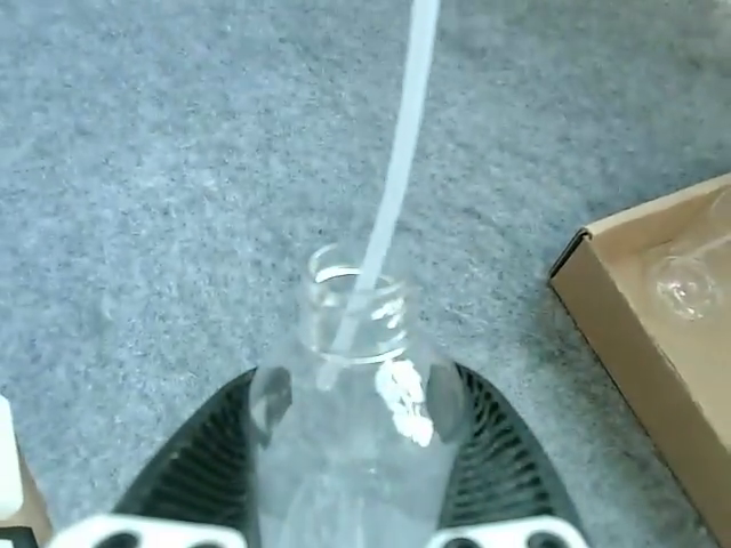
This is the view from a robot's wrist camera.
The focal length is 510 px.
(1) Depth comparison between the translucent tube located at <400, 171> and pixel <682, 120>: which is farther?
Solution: I'd go with pixel <682, 120>.
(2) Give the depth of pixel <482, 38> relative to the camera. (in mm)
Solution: Approximately 330 mm.
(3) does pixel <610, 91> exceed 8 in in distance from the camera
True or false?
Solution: true
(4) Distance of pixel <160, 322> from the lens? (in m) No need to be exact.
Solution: I'd say 0.22 m.
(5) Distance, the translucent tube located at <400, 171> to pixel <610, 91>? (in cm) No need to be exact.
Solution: Estimated: 15 cm.
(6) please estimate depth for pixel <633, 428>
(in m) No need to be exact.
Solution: Its depth is about 0.21 m.
